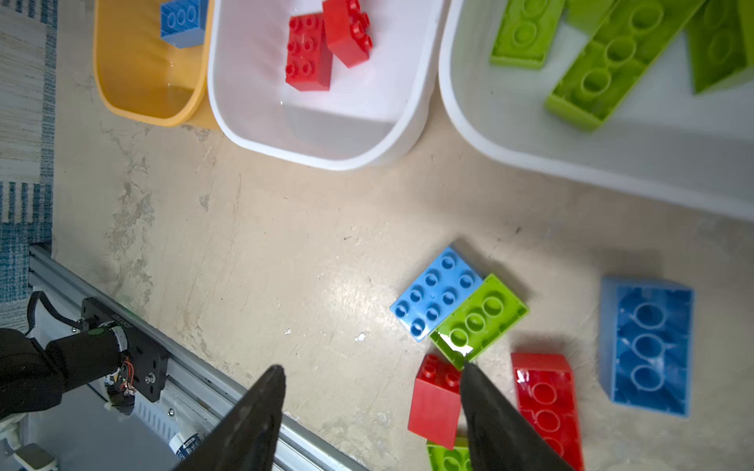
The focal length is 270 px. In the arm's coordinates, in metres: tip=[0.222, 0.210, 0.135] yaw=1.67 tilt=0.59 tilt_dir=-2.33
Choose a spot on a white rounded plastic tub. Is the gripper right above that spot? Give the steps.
White rounded plastic tub: pixel (671, 149)
Where the gripper would land: (427, 304)
Gap right in the image ≈ 0.132 m
Gap up in the image ≈ 0.090 m
Image right, in the arm's axes = (cos(yaw), sin(yaw)) = (cos(1.67), sin(1.67)) = (-0.099, 0.995)
Image up, in the arm's axes = (-sin(yaw), cos(yaw)) = (-0.995, -0.099)
Move = gap right × image right + gap up × image up = 0.132 × (-0.099, 0.995) + 0.090 × (-0.995, -0.099) = (-0.103, 0.122) m
New position = tip + move = (0.222, 0.210) + (-0.103, 0.122) = (0.119, 0.332) m
Distance to move = √((-0.103)² + 0.122²) = 0.160 m
Lined up (within 0.02 m)? 0.160 ≥ 0.02, so no
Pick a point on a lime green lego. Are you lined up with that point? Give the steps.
Lime green lego: pixel (532, 17)
Where the gripper would land: (427, 304)
Gap right in the image ≈ 0.062 m
Gap up in the image ≈ 0.168 m
Image right, in the arm's axes = (cos(yaw), sin(yaw)) = (cos(1.67), sin(1.67)) = (-0.099, 0.995)
Image up, in the arm's axes = (-sin(yaw), cos(yaw)) = (-0.995, -0.099)
Move = gap right × image right + gap up × image up = 0.062 × (-0.099, 0.995) + 0.168 × (-0.995, -0.099) = (-0.173, 0.045) m
New position = tip + move = (0.222, 0.210) + (-0.173, 0.045) = (0.049, 0.255) m
Distance to move = √((-0.173)² + 0.045²) = 0.179 m
Lined up (within 0.02 m)? 0.179 ≥ 0.02, so no
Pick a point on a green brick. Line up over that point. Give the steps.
Green brick: pixel (493, 308)
Where the gripper would land: (427, 304)
Gap right in the image ≈ 0.042 m
Gap up in the image ≈ -0.001 m
Image right, in the arm's axes = (cos(yaw), sin(yaw)) = (cos(1.67), sin(1.67)) = (-0.099, 0.995)
Image up, in the arm's axes = (-sin(yaw), cos(yaw)) = (-0.995, -0.099)
Move = gap right × image right + gap up × image up = 0.042 × (-0.099, 0.995) + (-0.001) × (-0.995, -0.099) = (-0.003, 0.042) m
New position = tip + move = (0.222, 0.210) + (-0.003, 0.042) = (0.219, 0.252) m
Distance to move = √((-0.003)² + 0.042²) = 0.042 m
Lined up before the move (within 0.02 m)? 0.042 ≥ 0.02, so no
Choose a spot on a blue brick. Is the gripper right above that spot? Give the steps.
Blue brick: pixel (648, 309)
Where the gripper would land: (427, 304)
Gap right in the image ≈ 0.117 m
Gap up in the image ≈ 0.008 m
Image right, in the arm's axes = (cos(yaw), sin(yaw)) = (cos(1.67), sin(1.67)) = (-0.099, 0.995)
Image up, in the arm's axes = (-sin(yaw), cos(yaw)) = (-0.995, -0.099)
Move = gap right × image right + gap up × image up = 0.117 × (-0.099, 0.995) + 0.008 × (-0.995, -0.099) = (-0.020, 0.116) m
New position = tip + move = (0.222, 0.210) + (-0.020, 0.116) = (0.202, 0.326) m
Distance to move = √((-0.020)² + 0.116²) = 0.118 m
Lined up (within 0.02 m)? 0.118 ≥ 0.02, so no
